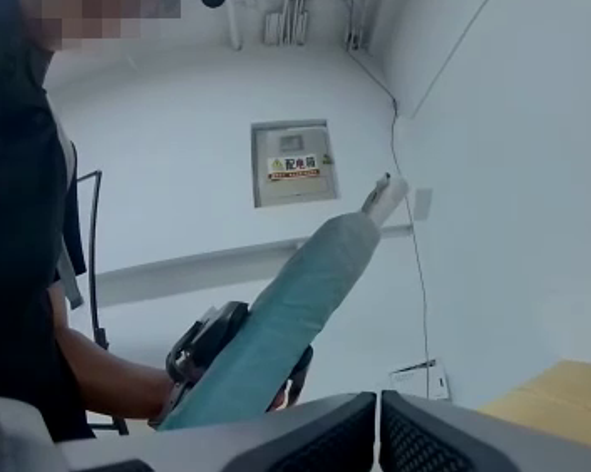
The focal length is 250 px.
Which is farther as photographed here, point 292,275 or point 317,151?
point 317,151

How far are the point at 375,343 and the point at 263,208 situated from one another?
928mm

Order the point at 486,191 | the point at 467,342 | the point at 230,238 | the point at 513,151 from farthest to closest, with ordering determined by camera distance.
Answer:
1. the point at 230,238
2. the point at 467,342
3. the point at 486,191
4. the point at 513,151

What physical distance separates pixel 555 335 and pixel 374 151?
1333mm

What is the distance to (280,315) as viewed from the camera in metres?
0.200

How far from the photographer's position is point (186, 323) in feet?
4.447

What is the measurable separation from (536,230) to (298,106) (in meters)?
1.477

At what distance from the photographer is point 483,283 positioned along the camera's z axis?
0.846m

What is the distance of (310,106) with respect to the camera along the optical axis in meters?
1.573

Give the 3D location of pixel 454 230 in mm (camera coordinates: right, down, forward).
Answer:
(736, -47, 1032)

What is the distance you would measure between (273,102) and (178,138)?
1.995 feet

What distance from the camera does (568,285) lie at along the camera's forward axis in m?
0.458

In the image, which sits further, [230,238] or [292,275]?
[230,238]

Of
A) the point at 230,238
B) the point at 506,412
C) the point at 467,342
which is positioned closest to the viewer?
the point at 506,412

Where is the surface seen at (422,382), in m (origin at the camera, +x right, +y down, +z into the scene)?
(0.626, 0.773, 1.063)

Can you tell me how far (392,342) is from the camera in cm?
118.3

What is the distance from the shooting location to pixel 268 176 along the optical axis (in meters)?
1.482

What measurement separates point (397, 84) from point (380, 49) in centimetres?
41.4

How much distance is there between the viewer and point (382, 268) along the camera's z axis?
1.291 meters

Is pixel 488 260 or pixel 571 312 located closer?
pixel 571 312

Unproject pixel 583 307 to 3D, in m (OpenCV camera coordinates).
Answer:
(0.816, 0.187, 0.398)

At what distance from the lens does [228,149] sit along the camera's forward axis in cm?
151.0

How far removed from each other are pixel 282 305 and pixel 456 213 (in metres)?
1.111
